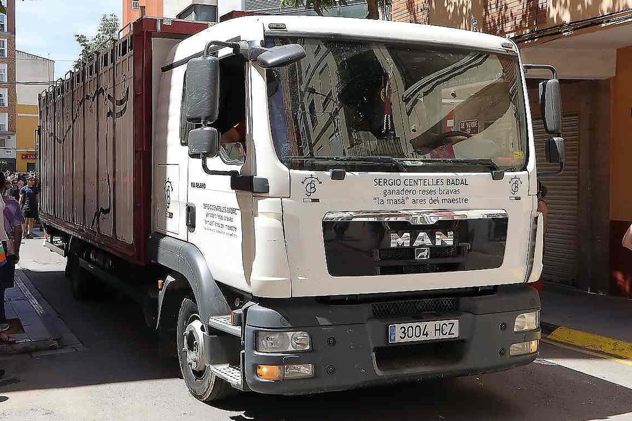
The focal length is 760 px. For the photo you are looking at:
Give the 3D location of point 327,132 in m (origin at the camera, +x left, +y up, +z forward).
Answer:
(-0.07, 0.50, 4.81)

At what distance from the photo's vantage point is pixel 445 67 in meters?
5.31

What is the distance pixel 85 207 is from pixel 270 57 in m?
4.62

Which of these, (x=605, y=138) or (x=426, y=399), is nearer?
(x=426, y=399)

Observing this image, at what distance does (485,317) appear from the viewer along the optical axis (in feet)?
17.2

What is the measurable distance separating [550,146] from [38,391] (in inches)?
174

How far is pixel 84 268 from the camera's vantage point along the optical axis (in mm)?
9504

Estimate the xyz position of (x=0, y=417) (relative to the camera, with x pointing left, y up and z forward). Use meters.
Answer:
(2.26, -1.49, 5.29)

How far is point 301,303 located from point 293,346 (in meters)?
0.28

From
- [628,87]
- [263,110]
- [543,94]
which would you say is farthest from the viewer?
[628,87]

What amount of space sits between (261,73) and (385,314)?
69.5 inches

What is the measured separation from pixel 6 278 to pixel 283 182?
5.30 metres

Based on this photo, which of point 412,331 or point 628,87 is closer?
point 412,331

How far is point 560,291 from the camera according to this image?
11.7 m

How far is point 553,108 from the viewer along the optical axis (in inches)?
225

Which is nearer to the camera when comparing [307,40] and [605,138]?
[307,40]

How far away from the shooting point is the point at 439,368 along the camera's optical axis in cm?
513

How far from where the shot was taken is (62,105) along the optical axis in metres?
9.95

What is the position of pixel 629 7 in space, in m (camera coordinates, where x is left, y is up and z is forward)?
(-3.85, 2.52, 9.73)

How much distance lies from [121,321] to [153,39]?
3850 millimetres

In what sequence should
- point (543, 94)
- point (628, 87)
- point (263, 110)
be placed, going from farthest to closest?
point (628, 87), point (543, 94), point (263, 110)

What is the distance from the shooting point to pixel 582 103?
11.7 metres

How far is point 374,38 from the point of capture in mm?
5101
